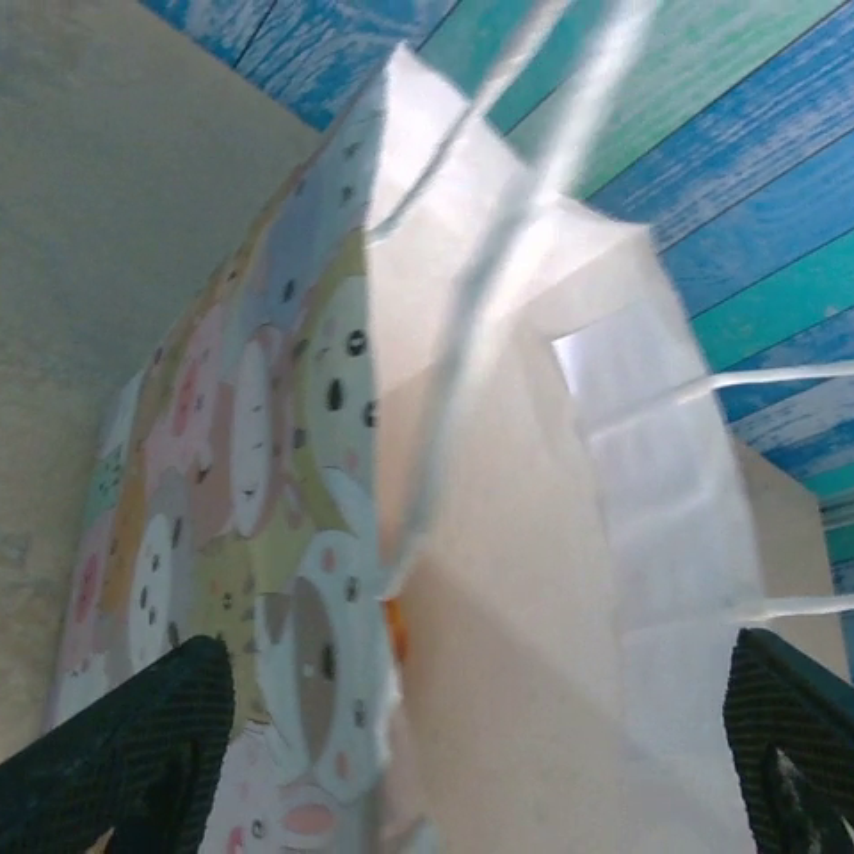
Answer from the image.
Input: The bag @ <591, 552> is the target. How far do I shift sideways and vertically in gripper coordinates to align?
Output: The in-plane displacement from the gripper axis to the bag @ <591, 552> amounts to 4 cm to the right and 8 cm down.
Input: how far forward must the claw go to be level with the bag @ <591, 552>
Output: In the pointing direction, the distance still to close between the jaws and the bag @ <591, 552> is 13 cm.
